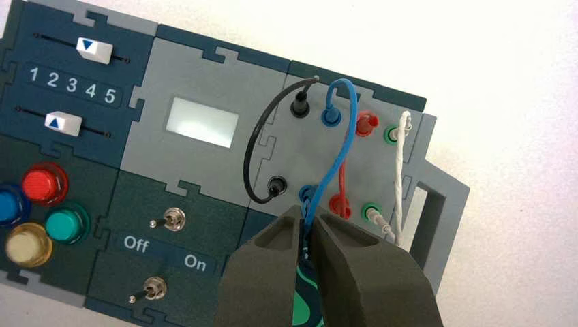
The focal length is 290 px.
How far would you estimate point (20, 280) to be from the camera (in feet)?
0.708

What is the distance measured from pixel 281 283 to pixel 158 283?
174 millimetres

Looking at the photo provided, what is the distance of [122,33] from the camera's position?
0.206m

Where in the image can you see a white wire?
(399, 172)

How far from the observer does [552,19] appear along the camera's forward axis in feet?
0.895

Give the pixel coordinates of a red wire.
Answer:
[341,180]

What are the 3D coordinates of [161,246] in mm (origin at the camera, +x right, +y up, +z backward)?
(-89, -59, -210)

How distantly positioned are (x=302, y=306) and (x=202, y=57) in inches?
7.18

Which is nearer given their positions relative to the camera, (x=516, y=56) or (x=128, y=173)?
(x=128, y=173)

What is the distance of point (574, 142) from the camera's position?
27.9 centimetres

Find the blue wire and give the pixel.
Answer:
[352, 121]

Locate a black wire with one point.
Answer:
(249, 151)

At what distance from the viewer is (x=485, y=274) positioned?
0.287 m

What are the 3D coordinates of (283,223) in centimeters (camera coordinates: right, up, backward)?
(0.0, -2.2, -10.9)

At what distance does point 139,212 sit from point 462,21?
0.333 metres

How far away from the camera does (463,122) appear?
0.283 meters

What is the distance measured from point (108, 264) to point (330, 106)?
19.8cm

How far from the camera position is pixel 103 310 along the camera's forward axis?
0.702ft

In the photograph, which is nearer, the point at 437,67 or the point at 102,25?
the point at 102,25

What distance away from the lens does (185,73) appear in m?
0.205
